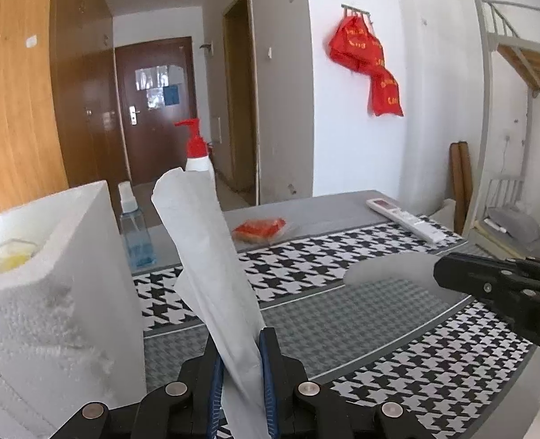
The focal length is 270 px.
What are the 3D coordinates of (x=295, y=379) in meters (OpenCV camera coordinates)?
(0.010, 0.053, 0.081)

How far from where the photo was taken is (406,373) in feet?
0.684

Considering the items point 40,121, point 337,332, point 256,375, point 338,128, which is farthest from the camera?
point 338,128

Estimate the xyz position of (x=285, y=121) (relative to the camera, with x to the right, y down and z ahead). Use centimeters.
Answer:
(10.9, -62.3, 166.2)

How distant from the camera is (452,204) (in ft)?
6.157

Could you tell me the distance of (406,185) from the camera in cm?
179.7

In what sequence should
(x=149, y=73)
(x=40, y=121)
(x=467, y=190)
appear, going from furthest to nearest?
(x=149, y=73) → (x=467, y=190) → (x=40, y=121)

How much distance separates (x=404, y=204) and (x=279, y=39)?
141.0 cm

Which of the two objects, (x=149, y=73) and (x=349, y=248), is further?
(x=149, y=73)

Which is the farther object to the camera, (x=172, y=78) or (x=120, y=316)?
(x=172, y=78)

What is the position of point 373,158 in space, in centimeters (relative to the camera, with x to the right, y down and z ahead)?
(64.2, -39.1, 159.6)

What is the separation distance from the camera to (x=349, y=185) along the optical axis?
1603 mm

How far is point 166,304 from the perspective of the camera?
30.1cm

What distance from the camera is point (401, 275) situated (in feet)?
0.530

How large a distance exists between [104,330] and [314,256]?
0.314 meters

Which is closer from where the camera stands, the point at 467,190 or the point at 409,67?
the point at 409,67

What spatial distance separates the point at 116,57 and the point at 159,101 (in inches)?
36.39

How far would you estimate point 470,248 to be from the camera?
0.428m

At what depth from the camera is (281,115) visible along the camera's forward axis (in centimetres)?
168.7

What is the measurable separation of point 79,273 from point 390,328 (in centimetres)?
29.1

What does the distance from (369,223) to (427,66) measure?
177.2 cm

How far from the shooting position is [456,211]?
1943 millimetres

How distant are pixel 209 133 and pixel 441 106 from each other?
295.0 centimetres
